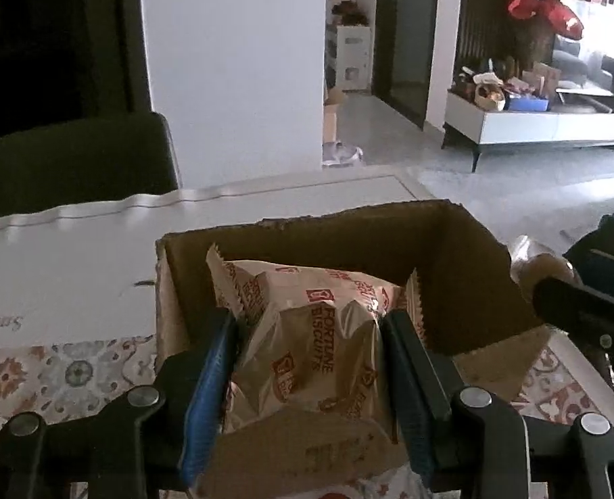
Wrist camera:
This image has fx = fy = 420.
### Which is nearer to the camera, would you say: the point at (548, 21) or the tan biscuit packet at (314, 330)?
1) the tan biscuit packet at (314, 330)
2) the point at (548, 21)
1)

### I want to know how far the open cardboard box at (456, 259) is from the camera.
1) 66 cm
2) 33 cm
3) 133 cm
2)

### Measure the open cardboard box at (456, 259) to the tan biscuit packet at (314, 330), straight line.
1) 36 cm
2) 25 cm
2)

